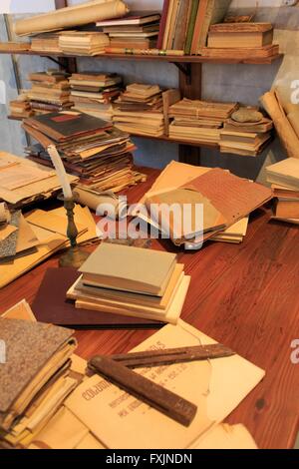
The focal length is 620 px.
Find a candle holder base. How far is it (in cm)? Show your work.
Pixel: (73, 257)
Opposite edges: (59, 263), (89, 252)
Size in pixels = √((89 − 59)² + (263 − 252)²) = 32 px
Actual size ≈ 7.3 cm
Distance = focal length × actual size ÷ size in pixels = 620 × 7.3 ÷ 32 = 141.4 cm
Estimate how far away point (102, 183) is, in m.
1.80
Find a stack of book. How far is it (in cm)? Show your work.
Pixel: (132, 283)
Opposite edges: (79, 278), (187, 288)
Size in pixels = √((187 − 79)² + (288 − 278)²) = 108 px
Actual size ≈ 22.1 cm
Distance = focal length × actual size ÷ size in pixels = 620 × 22.1 ÷ 108 = 126.9 cm
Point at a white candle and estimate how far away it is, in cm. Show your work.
Pixel: (60, 172)
Opposite edges: (50, 145), (70, 198)
Size in pixels = √((70 − 50)² + (198 − 145)²) = 57 px
Actual size ≈ 12.0 cm
Distance = focal length × actual size ÷ size in pixels = 620 × 12.0 ÷ 57 = 130.5 cm
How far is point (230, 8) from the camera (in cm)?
200.0
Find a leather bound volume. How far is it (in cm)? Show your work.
Pixel: (68, 311)
Opposite edges: (38, 292), (159, 326)
Size in pixels = √((159 − 38)² + (326 − 292)²) = 126 px
Actual size ≈ 26.1 cm
Distance = focal length × actual size ÷ size in pixels = 620 × 26.1 ÷ 126 = 128.4 cm
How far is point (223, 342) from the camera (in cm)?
120.5
